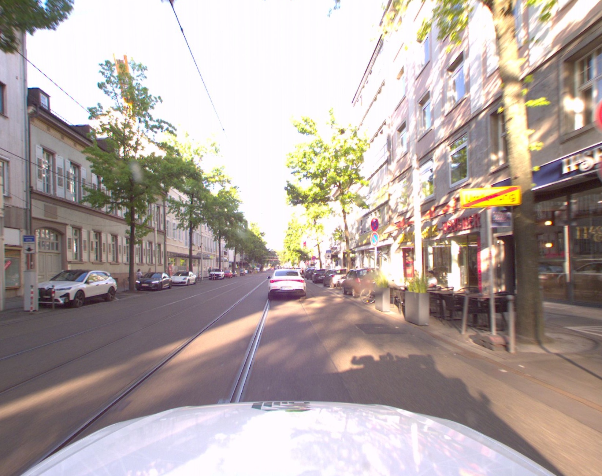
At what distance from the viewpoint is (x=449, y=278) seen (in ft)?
60.9

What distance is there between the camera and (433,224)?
2041cm

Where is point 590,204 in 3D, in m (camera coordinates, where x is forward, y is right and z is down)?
(12.04, 9.09, -0.99)

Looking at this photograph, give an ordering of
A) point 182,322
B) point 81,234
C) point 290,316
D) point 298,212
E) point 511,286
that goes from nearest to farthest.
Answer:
1. point 182,322
2. point 290,316
3. point 511,286
4. point 81,234
5. point 298,212

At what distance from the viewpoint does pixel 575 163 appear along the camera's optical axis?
375 inches

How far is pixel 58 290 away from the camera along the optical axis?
14.7 m

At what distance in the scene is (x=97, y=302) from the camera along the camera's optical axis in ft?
51.7

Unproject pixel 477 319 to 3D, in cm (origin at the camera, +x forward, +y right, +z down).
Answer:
(997, 479, 223)

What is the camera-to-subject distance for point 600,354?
5.83 metres

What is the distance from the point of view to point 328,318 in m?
10.3

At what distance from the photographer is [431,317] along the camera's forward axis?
10582 millimetres

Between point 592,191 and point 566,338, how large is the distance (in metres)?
6.47

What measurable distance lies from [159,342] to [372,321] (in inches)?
226

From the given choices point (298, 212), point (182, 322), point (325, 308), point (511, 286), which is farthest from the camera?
point (298, 212)

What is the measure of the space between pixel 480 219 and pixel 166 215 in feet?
126

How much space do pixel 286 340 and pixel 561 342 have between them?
5136 millimetres

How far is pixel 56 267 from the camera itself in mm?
22404

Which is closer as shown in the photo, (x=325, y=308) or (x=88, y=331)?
(x=88, y=331)

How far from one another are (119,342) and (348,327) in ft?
17.5

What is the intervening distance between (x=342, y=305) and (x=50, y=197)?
1969 centimetres

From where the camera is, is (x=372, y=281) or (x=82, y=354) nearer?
(x=82, y=354)

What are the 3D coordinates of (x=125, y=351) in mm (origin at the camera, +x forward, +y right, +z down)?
(6222, -3278, 2071)

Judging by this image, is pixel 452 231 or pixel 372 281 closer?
pixel 372 281
